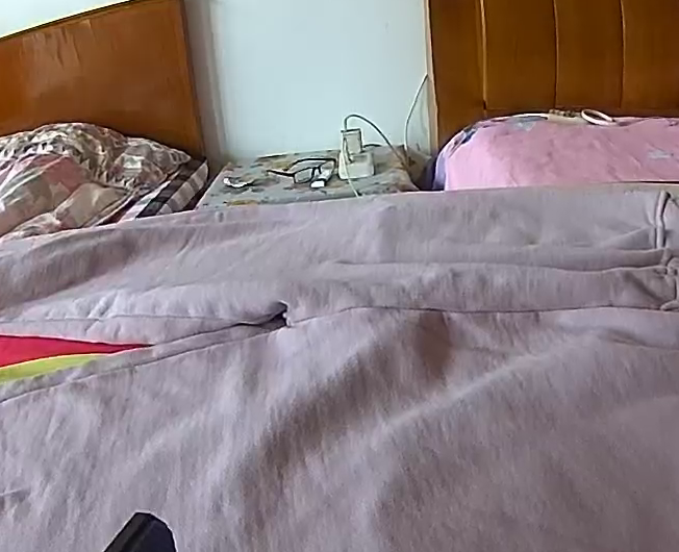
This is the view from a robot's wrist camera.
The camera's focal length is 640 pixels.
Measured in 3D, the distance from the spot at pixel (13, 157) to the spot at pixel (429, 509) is 1.55 m.
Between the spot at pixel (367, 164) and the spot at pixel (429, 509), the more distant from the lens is the spot at pixel (367, 164).
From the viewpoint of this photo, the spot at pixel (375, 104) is 1.69 m away.
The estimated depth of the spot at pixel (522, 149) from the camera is 1.16 m.
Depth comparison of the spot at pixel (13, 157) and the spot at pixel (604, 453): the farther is the spot at pixel (13, 157).
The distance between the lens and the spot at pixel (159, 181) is 1.54 m.
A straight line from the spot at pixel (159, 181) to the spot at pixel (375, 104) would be 0.60 m long.
